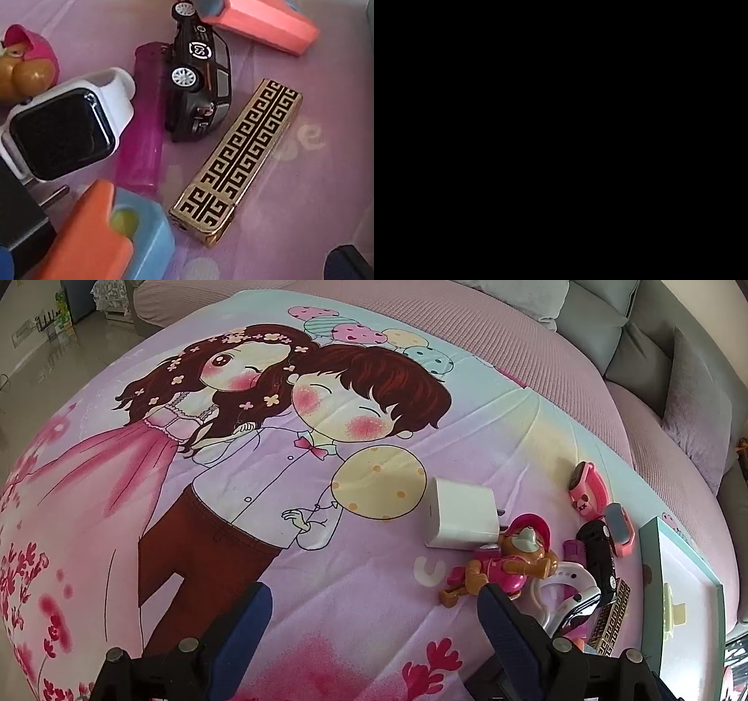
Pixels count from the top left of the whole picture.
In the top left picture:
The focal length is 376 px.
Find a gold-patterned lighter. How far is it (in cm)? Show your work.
Location: (238, 157)
Edges: (216, 145), (257, 173)
Size in the image = sqrt((257 - 216)**2 + (173 - 145)**2) = 50 px
Real size ~ 2.0 cm
Depth = focal length * real size / size in the image = 376 * 2.0 / 50 = 15.0 cm
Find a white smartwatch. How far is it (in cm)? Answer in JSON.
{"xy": [64, 130], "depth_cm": 13.8}
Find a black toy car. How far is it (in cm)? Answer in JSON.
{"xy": [199, 72], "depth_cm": 15.5}
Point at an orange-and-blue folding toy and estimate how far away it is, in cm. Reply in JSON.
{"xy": [92, 279], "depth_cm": 12.0}
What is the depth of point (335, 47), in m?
0.20
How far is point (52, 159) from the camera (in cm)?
14.1
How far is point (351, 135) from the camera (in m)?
0.17
